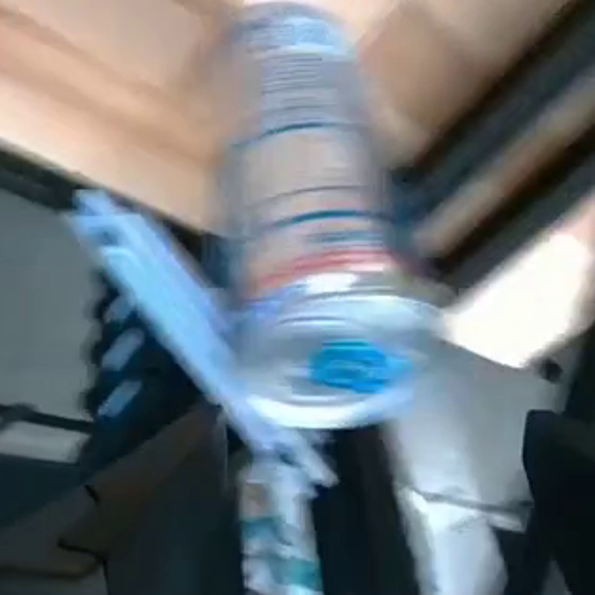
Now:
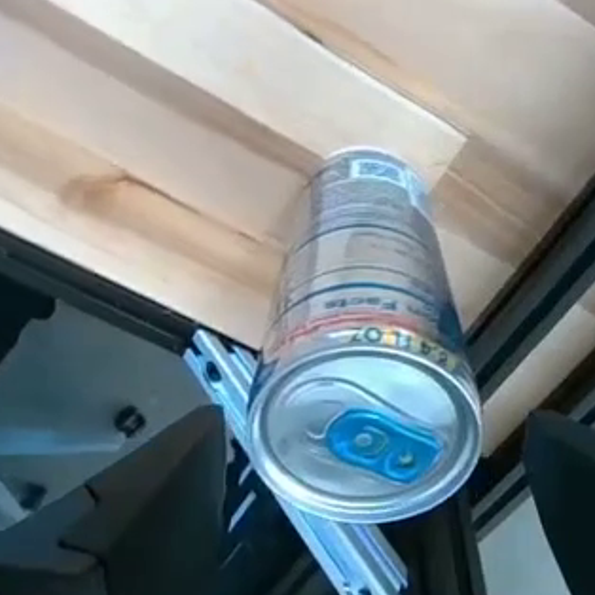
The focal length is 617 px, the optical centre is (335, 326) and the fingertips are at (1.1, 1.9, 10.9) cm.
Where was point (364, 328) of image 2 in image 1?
[347, 266]
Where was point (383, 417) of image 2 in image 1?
[364, 345]
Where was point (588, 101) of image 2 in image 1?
out of view
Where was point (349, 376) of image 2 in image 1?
[335, 316]
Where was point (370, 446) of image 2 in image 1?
[350, 373]
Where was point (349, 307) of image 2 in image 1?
[326, 246]
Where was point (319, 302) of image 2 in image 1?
[294, 234]
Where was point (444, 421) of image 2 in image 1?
[408, 328]
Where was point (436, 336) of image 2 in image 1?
[397, 255]
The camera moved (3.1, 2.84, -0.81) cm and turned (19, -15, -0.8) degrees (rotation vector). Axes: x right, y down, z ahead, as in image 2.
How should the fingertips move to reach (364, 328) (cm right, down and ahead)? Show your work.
Same point in image 1: (347, 266)
Lens distortion: small
Corrected for the turn = (347, 266) rotated by (-19, 15, 0.8) degrees = (517, 478)
Disparity in x = 517 - 364 = 153 px
Pixels from centre = 517 - 335 = 182 px
Depth = (focal length * move right - pixels from centre * move ahead) / disparity = (617 * 3.1 - 182 * (-0.81)) / 153 = (1912.7 - (-147.42)) / 153 = 2060.12 / 153 = 13.5 cm
Right of the camera = (x - centre x) * depth / focal length = (364 - 335) * 13.5 / 617 = 0.6 cm
Down from the camera = (y - centre y) * depth / focal length = (328 - 326) * 13.5 / 617 = 0.0 cm
Offset = (right, down, depth) - fingertips = (0.6, 0.0, 13.5) - (1.1, 1.9, 10.9) = (-0.5, -1.9, 2.6) cm
Is that point where the fingertips would close? no
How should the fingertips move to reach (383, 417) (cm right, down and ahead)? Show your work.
Same point in image 1: (364, 345)
Lens distortion: small
Corrected for the turn = (364, 345) rotated by (-19, 15, 0.8) degrees = (540, 570)
Disparity in x = 540 - 383 = 157 px
Pixels from centre = 540 - 335 = 205 px
Depth = (focal length * move right - pixels from centre * move ahead) / disparity = (617 * 3.1 - 205 * (-0.81)) / 157 = (1912.7 - (-166.05)) / 157 = 2078.75 / 157 = 13.2 cm
Right of the camera = (x - centre x) * depth / focal length = (383 - 335) * 13.2 / 617 = 1.0 cm
Down from the camera = (y - centre y) * depth / focal length = (417 - 326) * 13.2 / 617 = 1.9 cm
Offset = (right, down, depth) - fingertips = (1.0, 1.9, 13.2) - (1.1, 1.9, 10.9) = (-0.1, 0.0, 2.3) cm
Is that point where the fingertips would close? no
